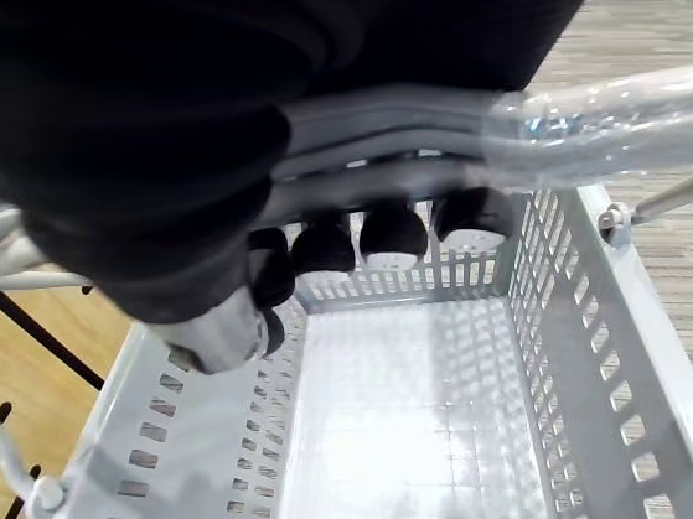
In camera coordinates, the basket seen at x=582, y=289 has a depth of 20cm.
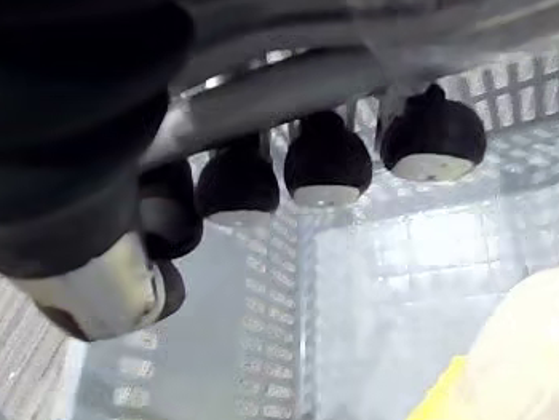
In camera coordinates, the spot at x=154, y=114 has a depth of 7cm.
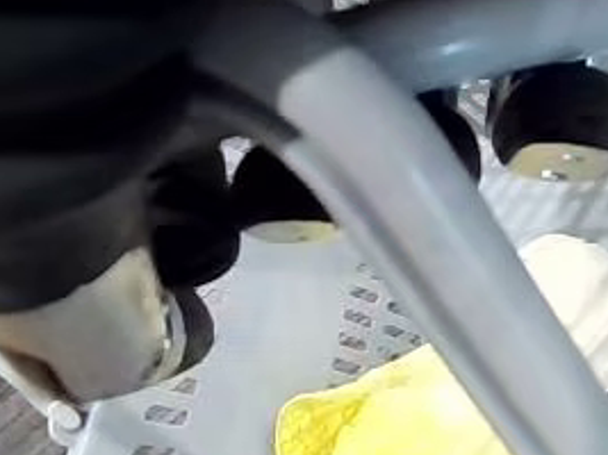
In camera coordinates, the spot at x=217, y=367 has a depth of 29cm.
